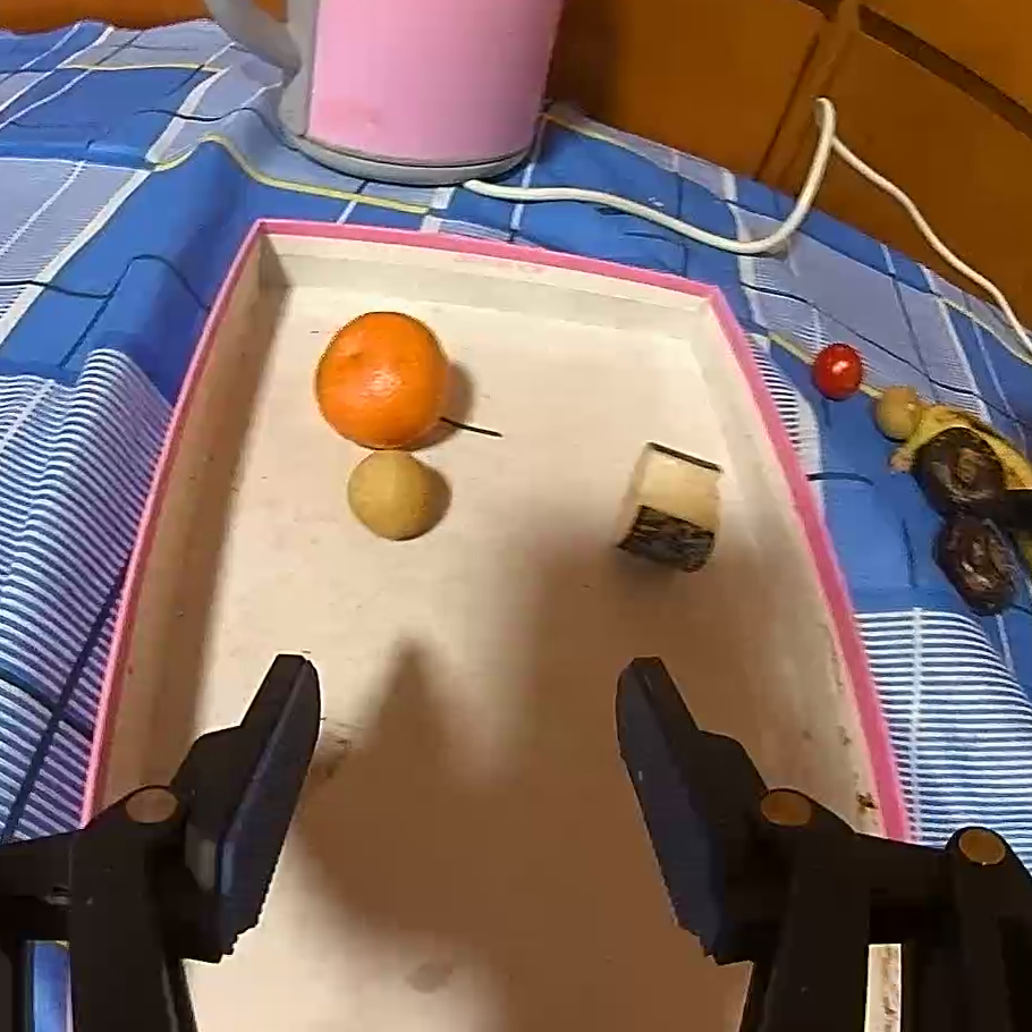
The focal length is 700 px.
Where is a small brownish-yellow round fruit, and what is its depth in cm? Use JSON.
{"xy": [398, 497], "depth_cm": 18.8}
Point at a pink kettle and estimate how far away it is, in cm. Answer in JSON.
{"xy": [411, 47], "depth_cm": 27.3}
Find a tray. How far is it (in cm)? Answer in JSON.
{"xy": [467, 978], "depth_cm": 12.8}
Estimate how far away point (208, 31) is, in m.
0.44
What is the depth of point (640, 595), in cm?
20.2
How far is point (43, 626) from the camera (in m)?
0.14
